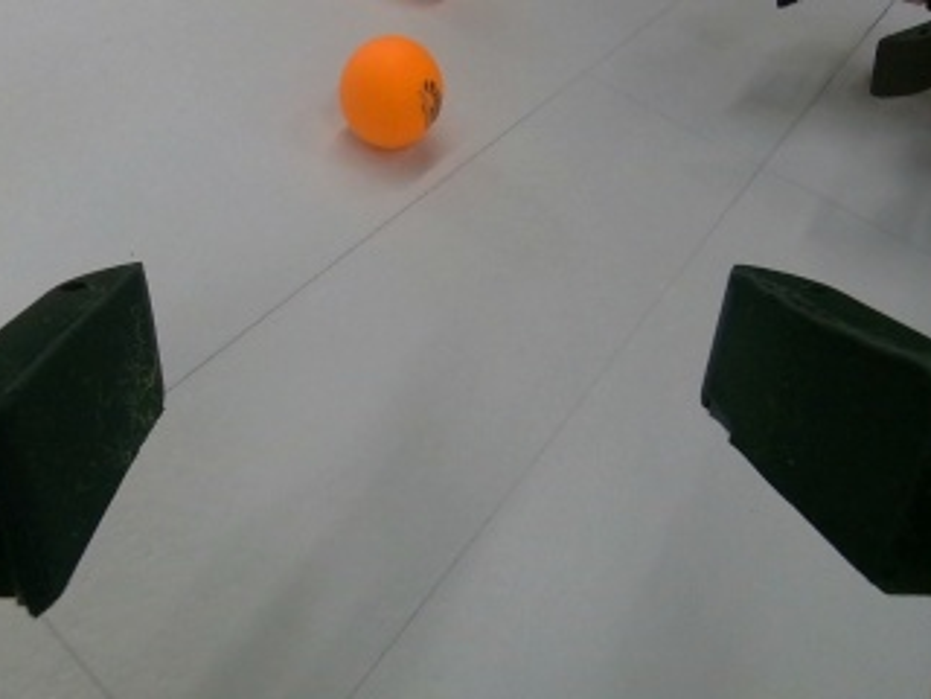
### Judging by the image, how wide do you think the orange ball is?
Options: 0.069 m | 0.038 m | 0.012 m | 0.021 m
0.038 m

